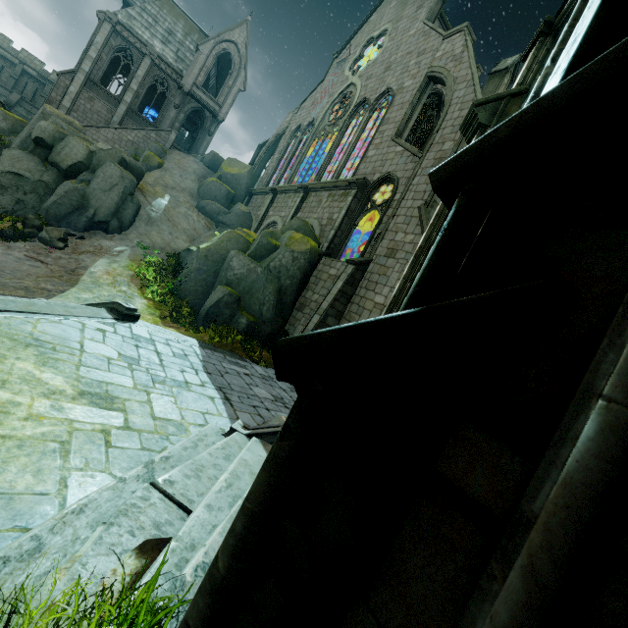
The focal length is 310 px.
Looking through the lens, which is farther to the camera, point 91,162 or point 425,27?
point 425,27

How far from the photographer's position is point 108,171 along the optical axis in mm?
17312

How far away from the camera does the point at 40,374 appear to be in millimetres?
4898

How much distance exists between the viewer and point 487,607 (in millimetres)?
704

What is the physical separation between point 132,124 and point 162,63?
625 centimetres

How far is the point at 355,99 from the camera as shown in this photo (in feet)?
74.1

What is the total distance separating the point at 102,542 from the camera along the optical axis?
2.73m

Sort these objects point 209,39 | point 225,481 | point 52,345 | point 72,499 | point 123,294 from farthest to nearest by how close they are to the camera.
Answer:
point 209,39, point 123,294, point 52,345, point 225,481, point 72,499

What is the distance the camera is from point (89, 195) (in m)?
17.1

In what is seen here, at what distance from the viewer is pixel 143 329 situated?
9641 mm

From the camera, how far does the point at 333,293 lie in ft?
47.8

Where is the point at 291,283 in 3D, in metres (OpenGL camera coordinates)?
(-1.08, 1.51, -15.30)

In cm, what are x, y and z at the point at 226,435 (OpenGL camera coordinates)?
(-162, -223, -578)

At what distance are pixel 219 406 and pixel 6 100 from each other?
48433mm

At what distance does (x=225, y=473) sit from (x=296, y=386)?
3.81 m

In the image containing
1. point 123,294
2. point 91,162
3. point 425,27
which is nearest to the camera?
point 123,294

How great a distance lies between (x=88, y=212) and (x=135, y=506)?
18798 millimetres

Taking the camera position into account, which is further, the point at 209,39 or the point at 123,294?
the point at 209,39

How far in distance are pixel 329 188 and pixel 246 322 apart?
36.0 ft

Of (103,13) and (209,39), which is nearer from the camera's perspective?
(103,13)

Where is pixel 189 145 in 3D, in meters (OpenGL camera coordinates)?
(-15.06, 20.42, -38.09)

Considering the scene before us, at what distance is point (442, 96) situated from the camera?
19094 mm

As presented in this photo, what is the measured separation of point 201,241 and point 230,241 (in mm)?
2354
